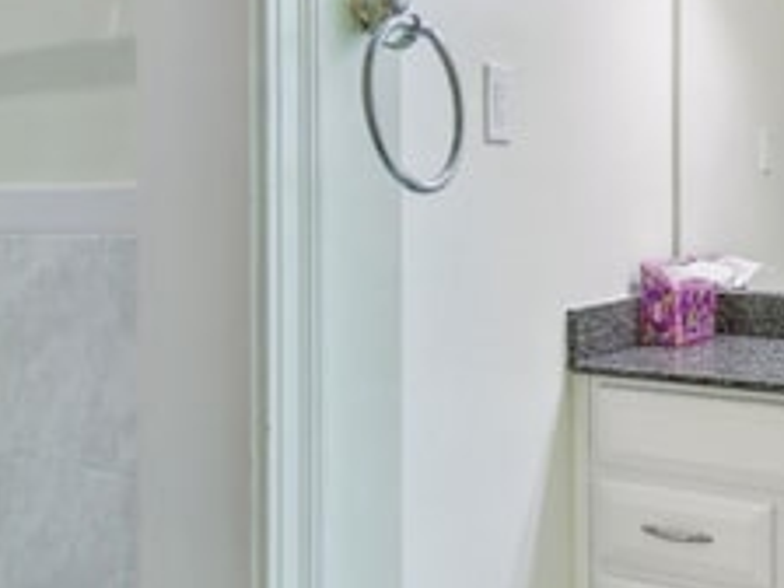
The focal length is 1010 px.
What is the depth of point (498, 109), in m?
1.59
